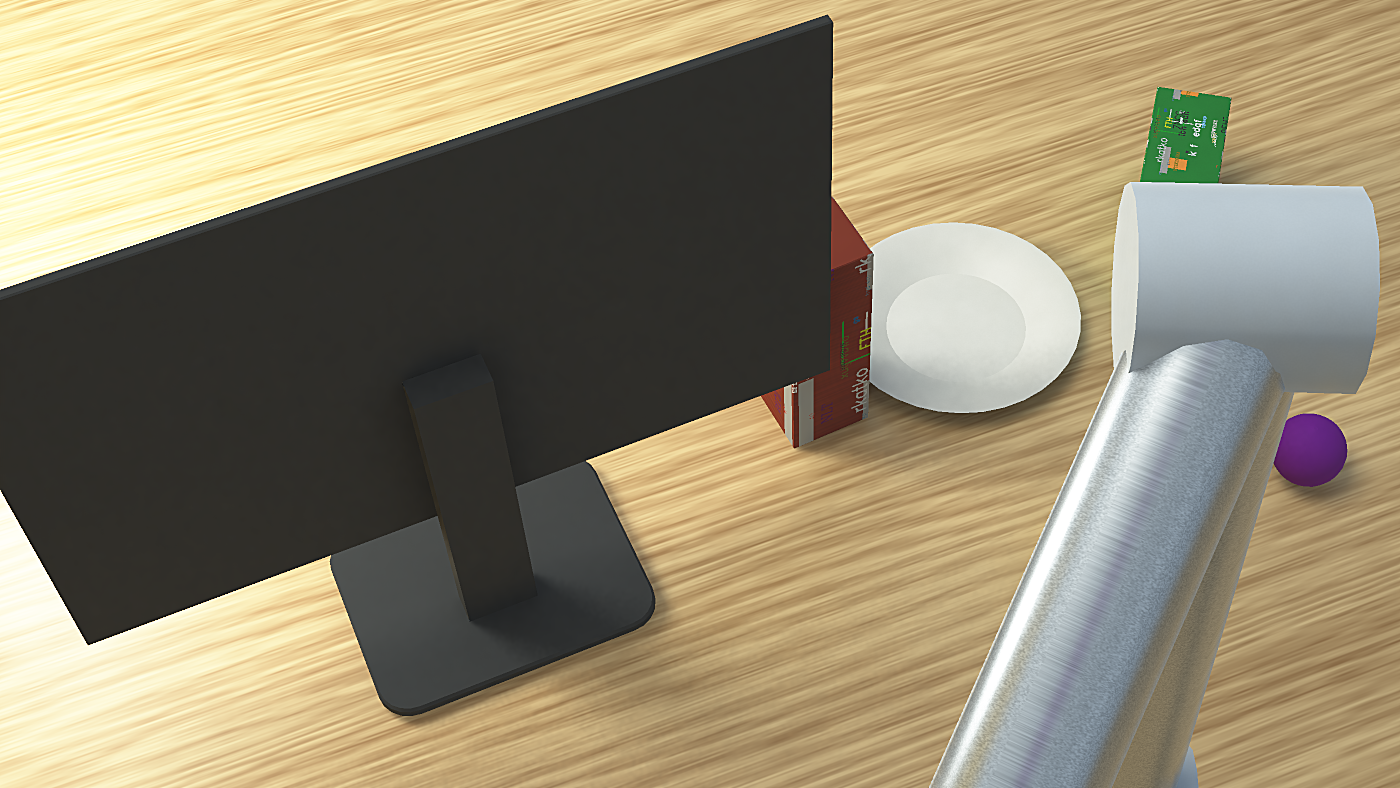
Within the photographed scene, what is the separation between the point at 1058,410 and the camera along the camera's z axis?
1653 millimetres

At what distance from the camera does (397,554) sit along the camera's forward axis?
1586 millimetres

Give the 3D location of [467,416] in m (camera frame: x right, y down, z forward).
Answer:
(-0.154, 0.015, 1.360)

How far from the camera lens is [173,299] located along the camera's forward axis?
120.8cm

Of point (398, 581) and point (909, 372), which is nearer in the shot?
point (398, 581)

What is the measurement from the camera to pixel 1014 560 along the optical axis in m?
1.570

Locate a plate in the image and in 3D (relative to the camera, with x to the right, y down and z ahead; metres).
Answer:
(968,318), at (0.224, -0.063, 1.709)

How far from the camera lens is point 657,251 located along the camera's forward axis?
1.354 metres

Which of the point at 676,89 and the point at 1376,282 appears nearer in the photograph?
the point at 1376,282

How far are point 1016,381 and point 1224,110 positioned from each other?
0.971ft

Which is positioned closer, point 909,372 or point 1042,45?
point 909,372

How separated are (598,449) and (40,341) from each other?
1.442ft

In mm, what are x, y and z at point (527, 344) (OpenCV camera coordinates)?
(-115, -33, 1372)

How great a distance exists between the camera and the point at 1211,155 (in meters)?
1.682

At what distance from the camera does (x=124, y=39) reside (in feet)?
6.447

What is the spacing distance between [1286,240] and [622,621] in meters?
0.807

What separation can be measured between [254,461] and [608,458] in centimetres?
36.9

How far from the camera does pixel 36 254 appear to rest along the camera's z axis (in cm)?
180.4
